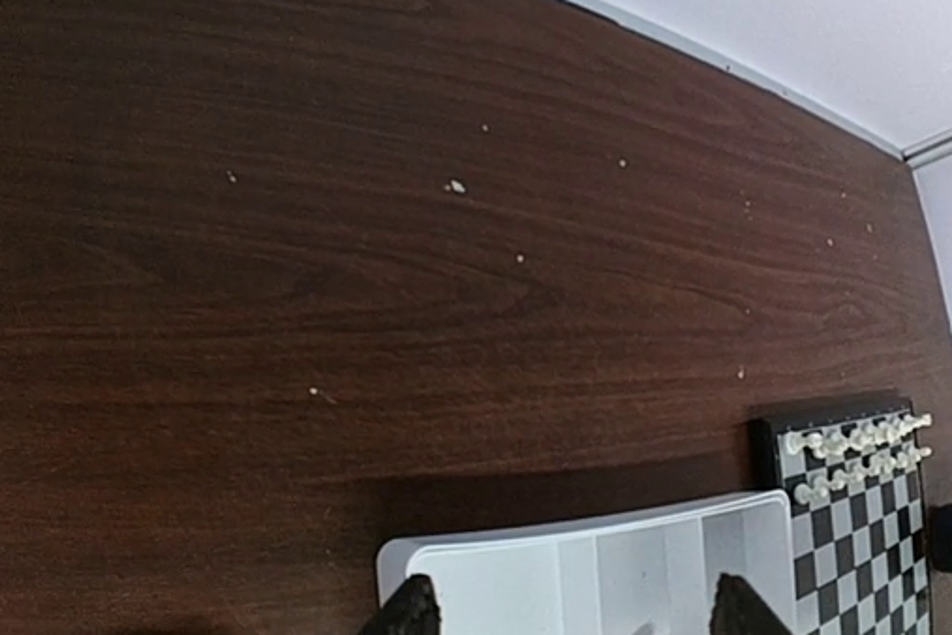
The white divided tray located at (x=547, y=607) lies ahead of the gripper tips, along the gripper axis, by 14.6 cm.
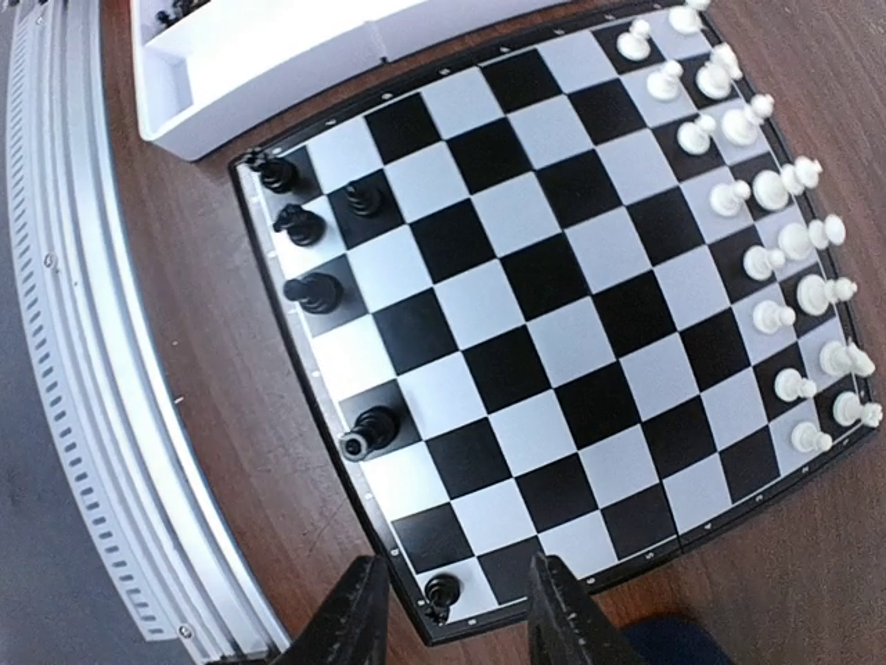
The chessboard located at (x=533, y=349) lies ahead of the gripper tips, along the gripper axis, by 12.3 cm.
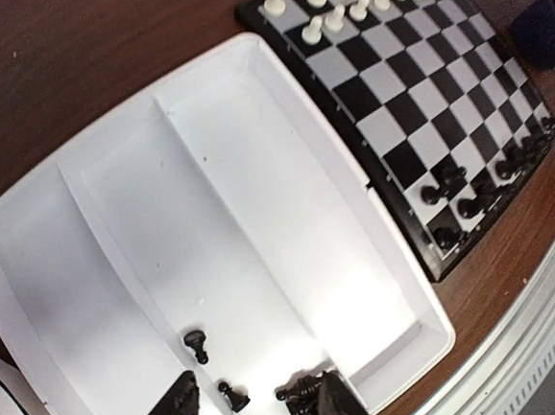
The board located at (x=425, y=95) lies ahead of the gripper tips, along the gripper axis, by 20.0 cm.
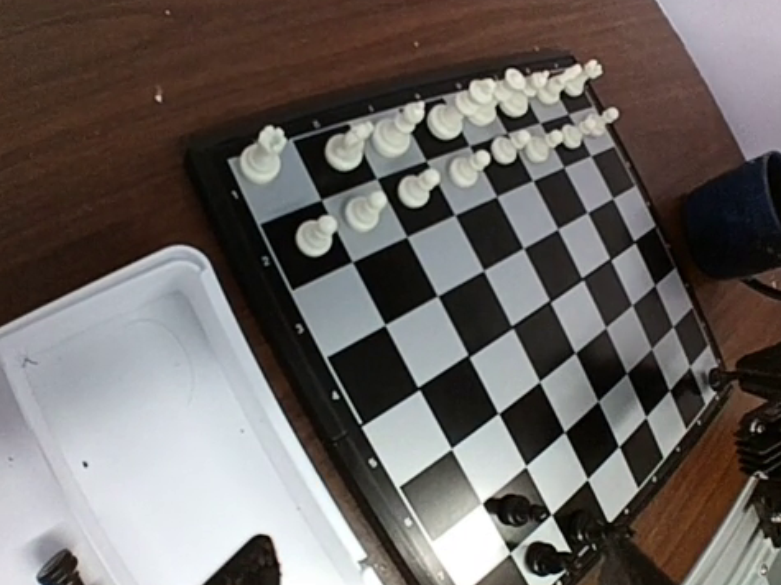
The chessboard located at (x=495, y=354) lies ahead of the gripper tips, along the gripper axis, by 16.9 cm.
